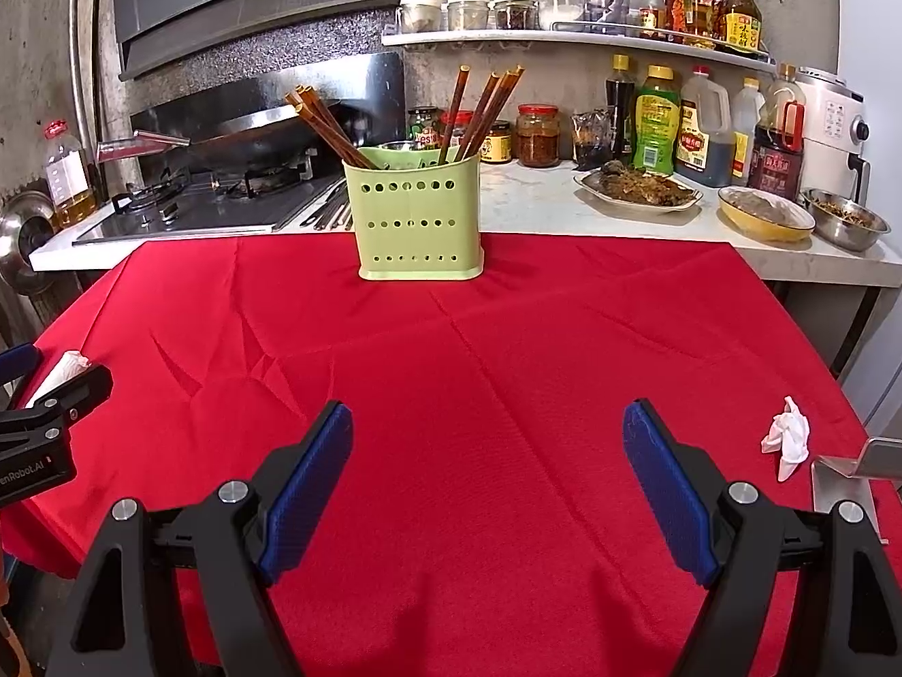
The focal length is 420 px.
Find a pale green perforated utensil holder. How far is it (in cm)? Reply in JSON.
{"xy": [414, 210], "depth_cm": 42.0}
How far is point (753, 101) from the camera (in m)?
0.696
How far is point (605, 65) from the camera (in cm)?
79.1
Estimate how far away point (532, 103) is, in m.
0.857
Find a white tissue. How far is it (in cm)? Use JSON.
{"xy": [788, 432], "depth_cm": 23.1}
